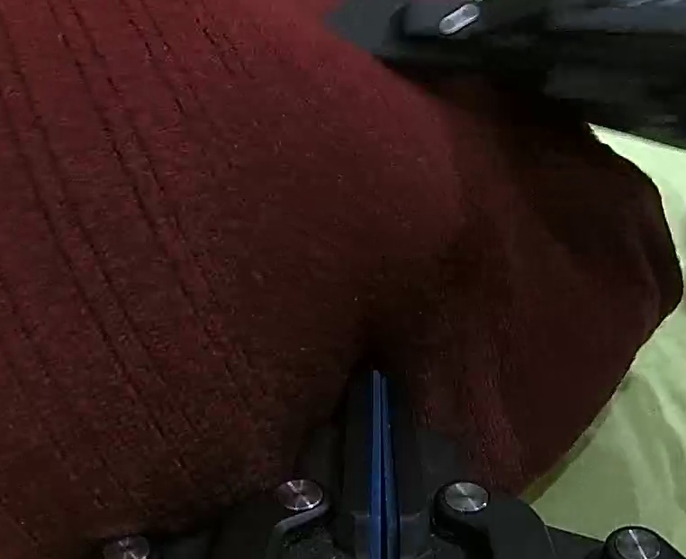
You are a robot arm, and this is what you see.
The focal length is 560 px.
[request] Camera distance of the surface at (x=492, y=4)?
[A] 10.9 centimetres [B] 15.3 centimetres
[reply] A
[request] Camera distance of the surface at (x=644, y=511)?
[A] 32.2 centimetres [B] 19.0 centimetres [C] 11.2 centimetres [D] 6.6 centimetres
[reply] B
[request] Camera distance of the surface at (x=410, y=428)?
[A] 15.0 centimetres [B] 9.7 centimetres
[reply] B
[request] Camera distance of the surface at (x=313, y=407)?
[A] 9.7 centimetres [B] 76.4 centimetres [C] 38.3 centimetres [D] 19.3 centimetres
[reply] A
